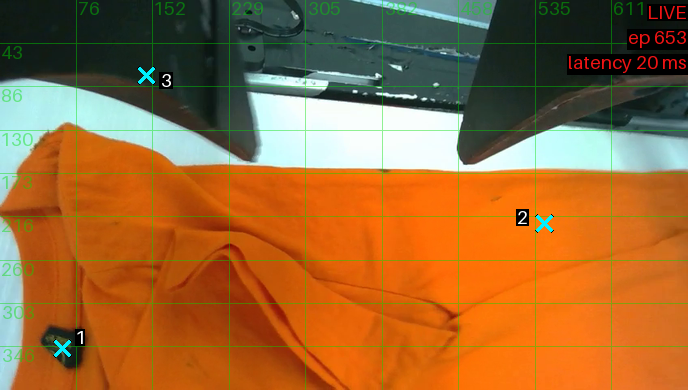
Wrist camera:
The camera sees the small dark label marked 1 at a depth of 16.0cm.
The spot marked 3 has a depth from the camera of 6.4cm.
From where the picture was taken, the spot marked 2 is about 30.3cm away.
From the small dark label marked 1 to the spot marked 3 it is 16.3cm.
